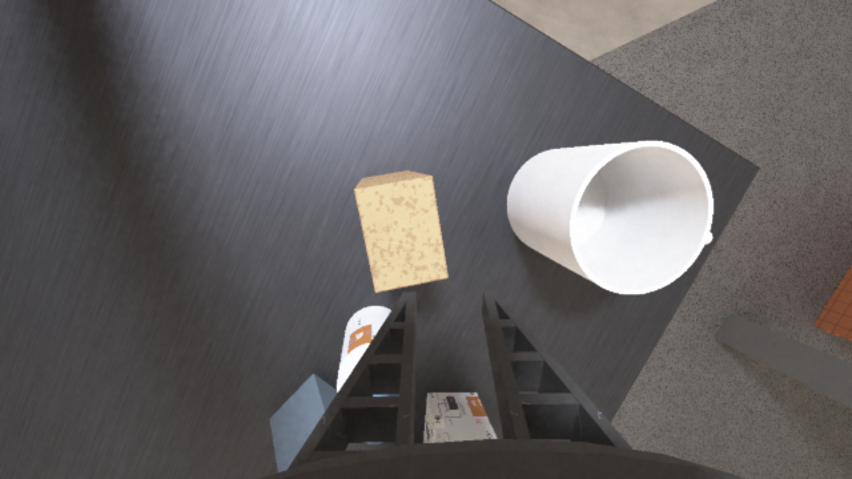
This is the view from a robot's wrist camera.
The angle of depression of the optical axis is 76°.
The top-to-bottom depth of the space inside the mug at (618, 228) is 9.6cm.
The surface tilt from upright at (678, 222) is 0°.
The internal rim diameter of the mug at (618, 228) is 8.2cm.
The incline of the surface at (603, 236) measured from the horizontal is 89°.
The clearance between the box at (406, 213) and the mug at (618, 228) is 7.4cm.
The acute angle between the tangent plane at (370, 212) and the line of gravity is 90°.
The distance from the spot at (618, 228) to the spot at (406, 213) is 19.9cm.
